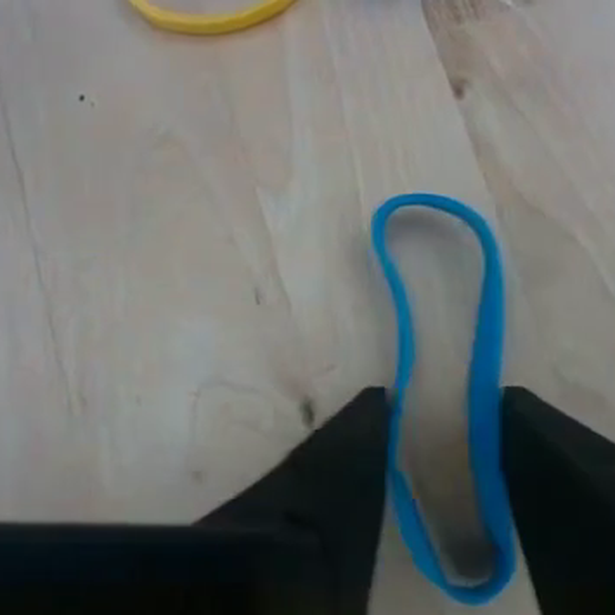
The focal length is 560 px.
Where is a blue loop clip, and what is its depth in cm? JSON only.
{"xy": [472, 595], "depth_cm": 9.4}
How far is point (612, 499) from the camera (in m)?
0.064
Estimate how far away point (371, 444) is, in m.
0.081
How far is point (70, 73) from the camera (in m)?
0.109
